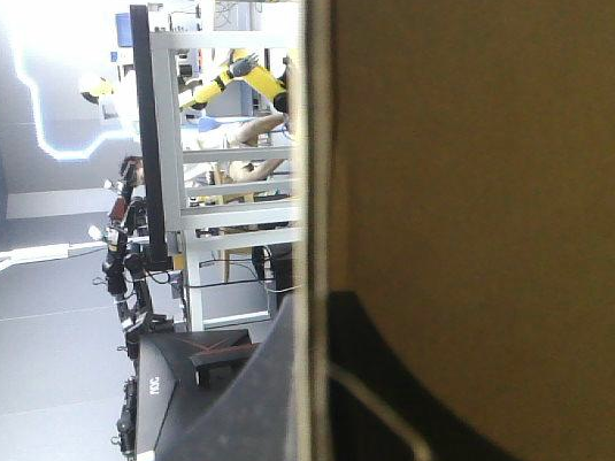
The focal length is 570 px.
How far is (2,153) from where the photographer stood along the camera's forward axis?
5.14 metres

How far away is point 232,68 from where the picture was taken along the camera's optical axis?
11.042 ft

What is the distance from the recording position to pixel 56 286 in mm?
4379

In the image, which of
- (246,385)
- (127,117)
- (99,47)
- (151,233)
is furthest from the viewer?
(99,47)

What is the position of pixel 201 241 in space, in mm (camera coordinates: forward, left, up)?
(1890, 349, -37)

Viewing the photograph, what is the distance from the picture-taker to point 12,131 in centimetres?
507.6

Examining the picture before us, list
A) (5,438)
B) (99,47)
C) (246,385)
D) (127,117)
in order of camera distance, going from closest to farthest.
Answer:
1. (246,385)
2. (127,117)
3. (5,438)
4. (99,47)

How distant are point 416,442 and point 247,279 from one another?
235.5cm

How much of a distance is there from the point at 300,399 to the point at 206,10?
3.52m

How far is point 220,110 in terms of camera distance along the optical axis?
4.67 metres

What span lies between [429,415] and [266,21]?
14.813ft

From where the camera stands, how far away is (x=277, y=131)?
12.586 ft

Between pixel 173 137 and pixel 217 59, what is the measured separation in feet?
6.51

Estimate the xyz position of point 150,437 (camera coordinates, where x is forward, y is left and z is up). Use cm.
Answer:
(157.9, 41.8, -54.7)

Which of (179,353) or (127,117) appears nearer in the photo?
(179,353)

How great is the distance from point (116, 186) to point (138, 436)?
104.8cm

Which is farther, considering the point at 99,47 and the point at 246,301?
the point at 99,47

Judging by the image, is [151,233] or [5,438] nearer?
[151,233]

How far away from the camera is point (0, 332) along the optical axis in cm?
390.5

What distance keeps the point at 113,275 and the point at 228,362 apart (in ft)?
1.68

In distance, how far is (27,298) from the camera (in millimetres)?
4244

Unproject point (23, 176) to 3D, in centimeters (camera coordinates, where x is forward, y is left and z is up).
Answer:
(528.0, 260.4, 50.3)

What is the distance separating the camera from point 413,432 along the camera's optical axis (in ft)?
0.23
